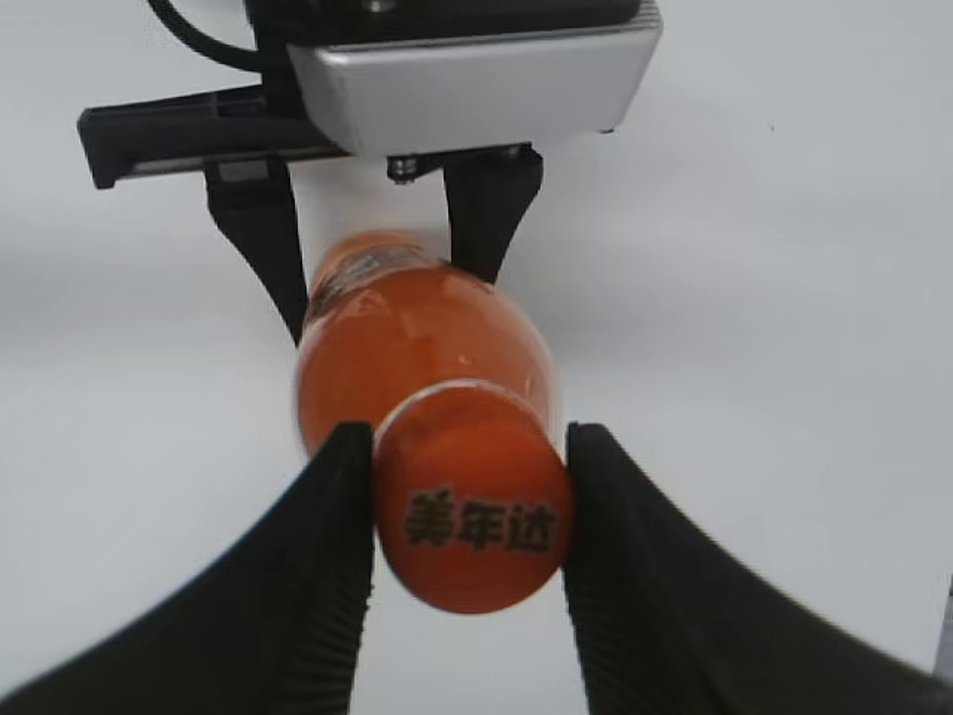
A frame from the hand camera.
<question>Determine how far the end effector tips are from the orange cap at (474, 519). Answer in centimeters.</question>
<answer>approximately 1.6cm</answer>
